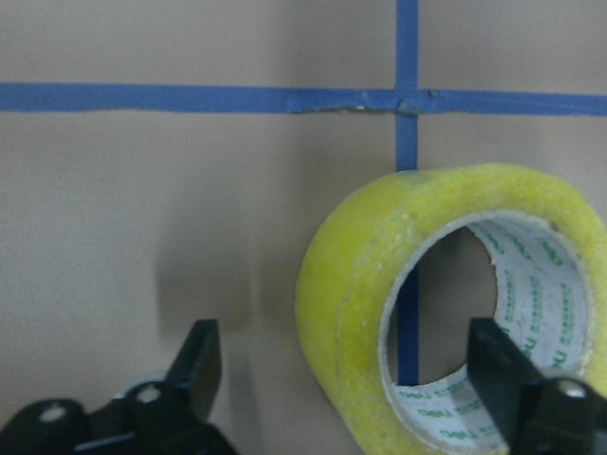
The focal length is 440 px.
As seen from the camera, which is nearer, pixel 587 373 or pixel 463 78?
pixel 587 373

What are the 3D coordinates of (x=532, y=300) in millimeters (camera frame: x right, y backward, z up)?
(90, -180, -31)

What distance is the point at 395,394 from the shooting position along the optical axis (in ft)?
0.453

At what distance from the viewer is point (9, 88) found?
0.147m

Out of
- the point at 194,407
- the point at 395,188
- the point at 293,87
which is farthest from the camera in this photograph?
the point at 293,87

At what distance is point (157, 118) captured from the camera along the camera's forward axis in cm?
15.9

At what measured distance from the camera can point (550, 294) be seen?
17.0cm

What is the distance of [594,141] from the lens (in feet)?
0.676

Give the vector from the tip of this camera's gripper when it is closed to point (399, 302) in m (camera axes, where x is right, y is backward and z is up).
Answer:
(0.026, -0.029, 0.006)

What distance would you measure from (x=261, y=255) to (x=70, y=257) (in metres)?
0.067

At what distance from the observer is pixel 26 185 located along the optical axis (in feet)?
0.492

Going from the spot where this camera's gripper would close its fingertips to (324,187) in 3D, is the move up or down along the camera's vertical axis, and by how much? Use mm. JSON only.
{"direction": "up", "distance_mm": 54}

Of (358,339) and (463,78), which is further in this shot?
(463,78)

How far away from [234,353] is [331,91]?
0.109 metres

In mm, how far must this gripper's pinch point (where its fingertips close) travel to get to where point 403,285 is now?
42

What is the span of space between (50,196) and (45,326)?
4.6cm

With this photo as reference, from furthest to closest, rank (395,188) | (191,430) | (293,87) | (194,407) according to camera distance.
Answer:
(293,87) > (395,188) > (194,407) > (191,430)

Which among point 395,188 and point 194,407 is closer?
point 194,407

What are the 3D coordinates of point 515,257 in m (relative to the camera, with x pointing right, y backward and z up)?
(0.083, -0.180, -0.013)

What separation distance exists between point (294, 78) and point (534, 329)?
0.453 feet

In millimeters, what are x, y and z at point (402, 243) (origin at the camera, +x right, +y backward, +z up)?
(27, -132, -5)

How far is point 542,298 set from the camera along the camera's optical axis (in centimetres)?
17.4

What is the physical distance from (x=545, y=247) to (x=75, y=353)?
0.564ft

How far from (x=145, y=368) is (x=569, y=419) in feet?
0.448

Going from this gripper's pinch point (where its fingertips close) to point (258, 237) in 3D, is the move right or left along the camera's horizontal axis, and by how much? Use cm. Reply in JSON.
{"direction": "left", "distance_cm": 3.2}

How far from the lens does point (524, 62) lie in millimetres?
194

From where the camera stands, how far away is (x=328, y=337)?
13.5 centimetres
